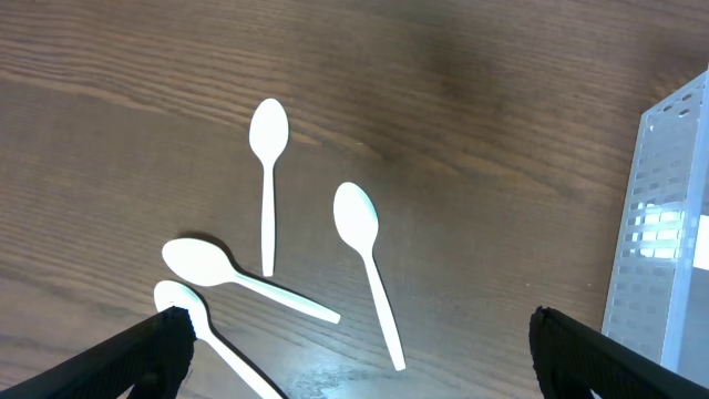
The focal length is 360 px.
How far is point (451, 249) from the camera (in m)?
0.318
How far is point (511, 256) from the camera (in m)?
0.314
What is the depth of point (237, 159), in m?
0.344
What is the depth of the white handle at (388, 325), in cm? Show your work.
True span ≈ 10.1 cm
Opposite edges: (367, 256), (402, 370)
Span in pixels = √((402 − 367)² + (370 − 256)²) = 119 px
Depth = focal length × true span ÷ span in pixels = 360 × 10.1 ÷ 119 = 30.6 cm
